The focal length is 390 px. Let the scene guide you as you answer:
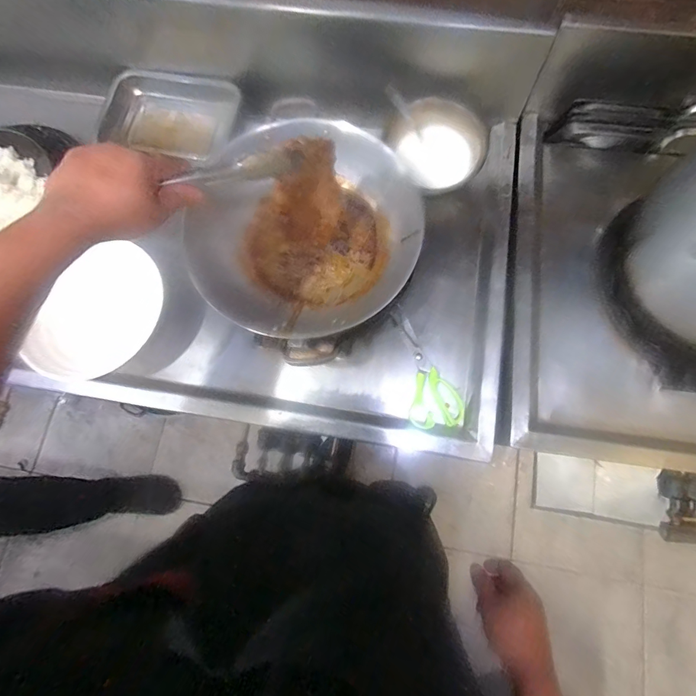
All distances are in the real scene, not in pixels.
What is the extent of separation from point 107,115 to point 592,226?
3.071 ft

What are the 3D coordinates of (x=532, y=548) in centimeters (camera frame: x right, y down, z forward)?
(58.9, 62.7, 127.4)

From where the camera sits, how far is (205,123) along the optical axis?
0.813 metres

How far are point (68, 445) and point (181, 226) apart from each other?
4.084ft

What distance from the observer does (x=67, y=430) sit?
1.482m

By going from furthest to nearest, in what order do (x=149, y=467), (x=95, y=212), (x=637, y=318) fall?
(x=149, y=467), (x=637, y=318), (x=95, y=212)

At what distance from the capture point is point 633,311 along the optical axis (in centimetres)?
60.1

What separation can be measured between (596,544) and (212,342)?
1.334 metres

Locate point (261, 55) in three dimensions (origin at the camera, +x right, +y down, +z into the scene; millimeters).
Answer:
(-167, -578, 742)

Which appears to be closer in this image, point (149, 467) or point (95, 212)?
point (95, 212)

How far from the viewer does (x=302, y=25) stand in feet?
2.299

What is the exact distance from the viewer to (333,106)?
0.816 meters

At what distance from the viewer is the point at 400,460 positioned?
1404 millimetres

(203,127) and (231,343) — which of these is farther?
(203,127)

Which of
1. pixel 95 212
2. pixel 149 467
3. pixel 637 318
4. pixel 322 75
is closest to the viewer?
pixel 95 212

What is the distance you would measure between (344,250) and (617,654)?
1.429 meters

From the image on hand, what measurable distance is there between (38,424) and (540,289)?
1.665 metres

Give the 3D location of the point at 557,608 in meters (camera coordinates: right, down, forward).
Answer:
(0.646, 0.791, 1.243)

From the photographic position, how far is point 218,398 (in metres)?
0.654

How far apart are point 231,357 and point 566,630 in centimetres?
131.6

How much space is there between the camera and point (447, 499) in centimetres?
132.2

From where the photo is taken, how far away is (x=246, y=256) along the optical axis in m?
0.669
